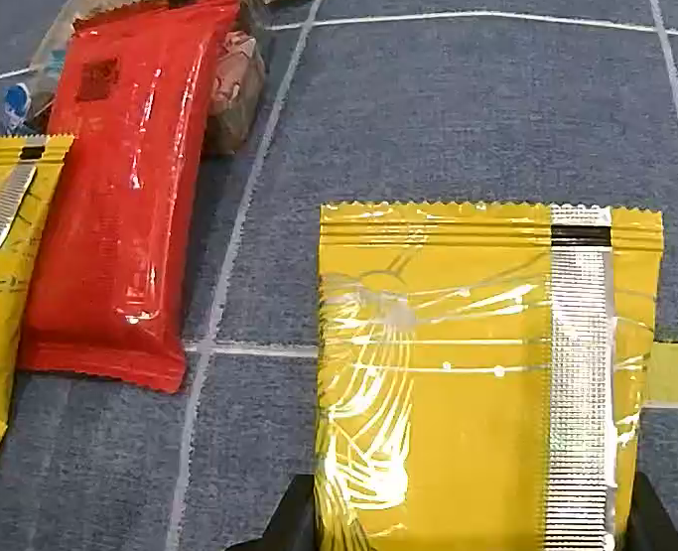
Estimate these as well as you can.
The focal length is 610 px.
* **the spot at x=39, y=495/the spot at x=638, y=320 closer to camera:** The spot at x=638, y=320
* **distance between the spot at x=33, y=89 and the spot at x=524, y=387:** 7.2 inches
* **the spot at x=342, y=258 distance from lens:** 5.1 inches
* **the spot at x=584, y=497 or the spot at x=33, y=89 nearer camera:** The spot at x=584, y=497
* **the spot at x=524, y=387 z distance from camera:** 4.2 inches
